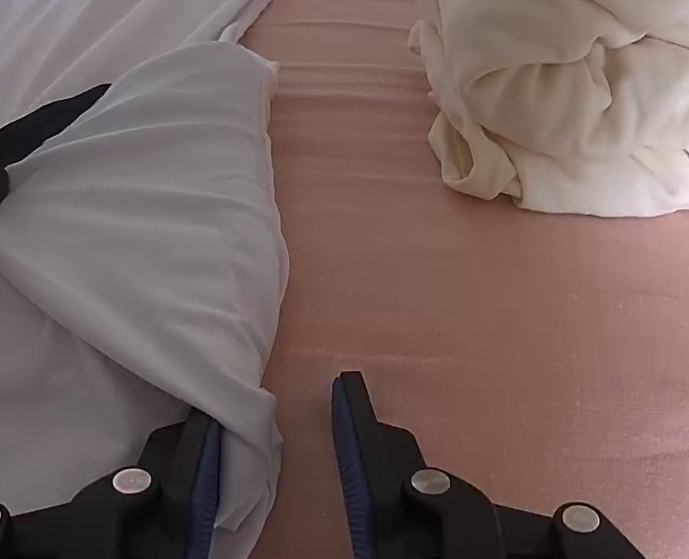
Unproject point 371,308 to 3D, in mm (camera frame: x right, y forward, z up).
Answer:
(8, 153, -9)

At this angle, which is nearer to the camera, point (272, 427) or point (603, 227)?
point (272, 427)

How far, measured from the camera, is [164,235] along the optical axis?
132 mm

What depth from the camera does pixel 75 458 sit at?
0.326ft

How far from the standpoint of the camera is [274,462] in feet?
0.39

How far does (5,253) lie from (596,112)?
194 mm

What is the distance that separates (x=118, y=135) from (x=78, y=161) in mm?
16

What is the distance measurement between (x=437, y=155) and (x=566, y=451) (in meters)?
0.12

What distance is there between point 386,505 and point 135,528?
0.135ft

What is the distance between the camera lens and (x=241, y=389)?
0.362ft

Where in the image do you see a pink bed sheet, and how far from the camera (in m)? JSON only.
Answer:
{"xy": [531, 309], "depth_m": 0.154}

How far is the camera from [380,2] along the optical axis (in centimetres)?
29.2

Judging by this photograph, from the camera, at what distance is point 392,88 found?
0.740 feet

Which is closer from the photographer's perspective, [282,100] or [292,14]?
[282,100]

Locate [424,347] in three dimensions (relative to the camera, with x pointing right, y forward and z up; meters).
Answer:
(0.024, 0.146, -0.020)

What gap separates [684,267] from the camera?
16.5 centimetres

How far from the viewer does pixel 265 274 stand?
0.14 metres

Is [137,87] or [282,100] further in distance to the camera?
[282,100]
